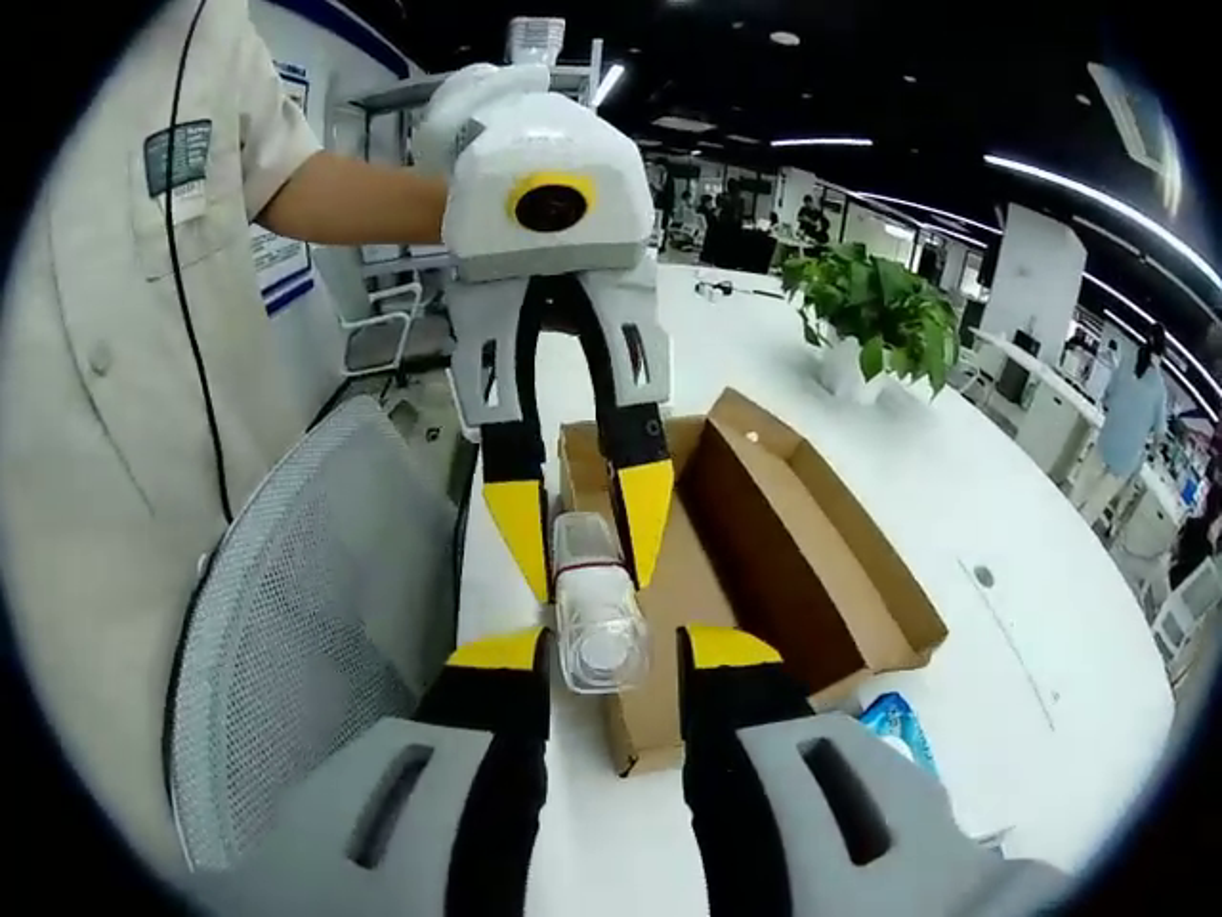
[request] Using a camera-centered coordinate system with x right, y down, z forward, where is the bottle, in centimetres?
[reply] (-0.4, 5.2, 11.3)
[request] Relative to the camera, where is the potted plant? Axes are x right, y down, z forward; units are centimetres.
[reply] (42.6, -21.9, 52.7)
